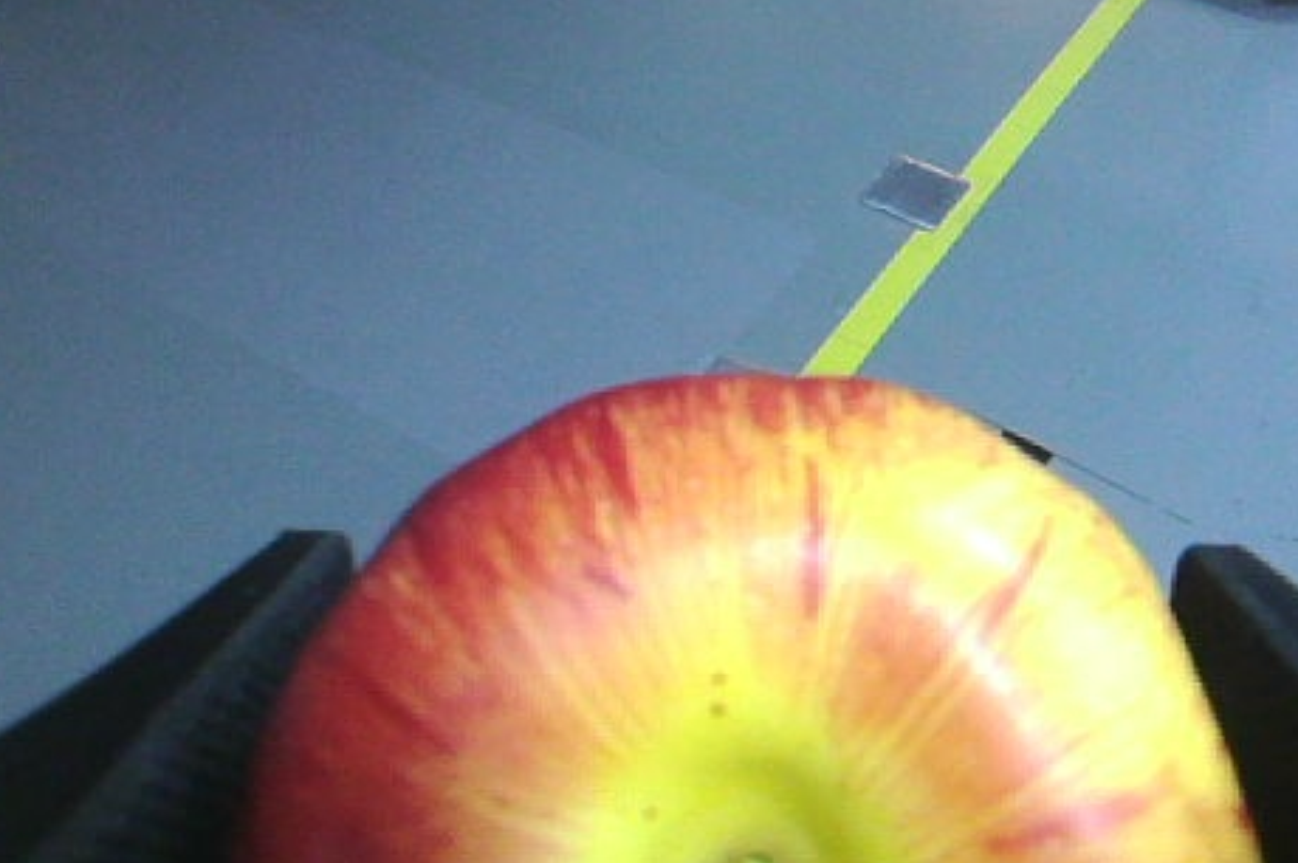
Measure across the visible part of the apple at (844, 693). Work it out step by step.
True size ≈ 6.2 cm
Edge pixels: (286, 693), (1200, 693)
Size in pixels = 1200 − 286 = 914 px
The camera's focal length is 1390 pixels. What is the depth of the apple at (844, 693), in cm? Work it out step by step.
Distance = focal length × true size ÷ size in pixels = 1390 × 6.2 ÷ 914 = 9.4 cm
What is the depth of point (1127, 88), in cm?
205.8
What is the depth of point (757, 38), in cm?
215.9
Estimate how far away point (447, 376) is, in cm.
167.9
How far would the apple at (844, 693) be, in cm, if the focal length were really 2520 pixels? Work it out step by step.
Distance = focal length × true size ÷ size in pixels = 2520 × 6.2 ÷ 914 = 17.1 cm
